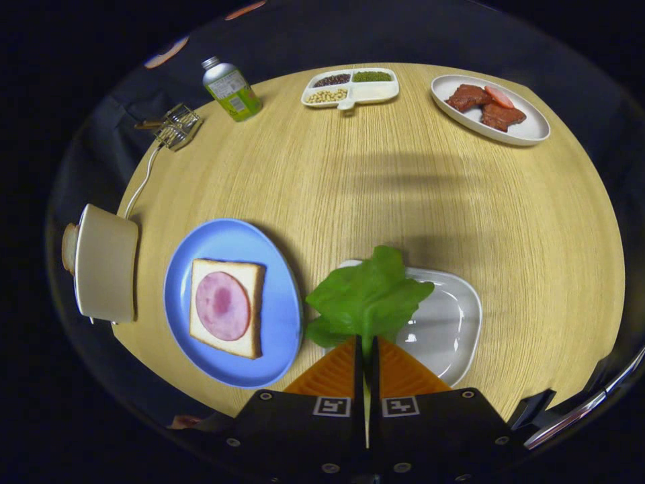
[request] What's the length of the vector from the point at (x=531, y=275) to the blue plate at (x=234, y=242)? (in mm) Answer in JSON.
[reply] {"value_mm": 335}
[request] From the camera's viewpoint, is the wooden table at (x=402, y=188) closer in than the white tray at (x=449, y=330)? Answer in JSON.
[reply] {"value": false}
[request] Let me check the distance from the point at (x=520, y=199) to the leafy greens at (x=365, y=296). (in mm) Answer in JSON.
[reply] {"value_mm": 221}
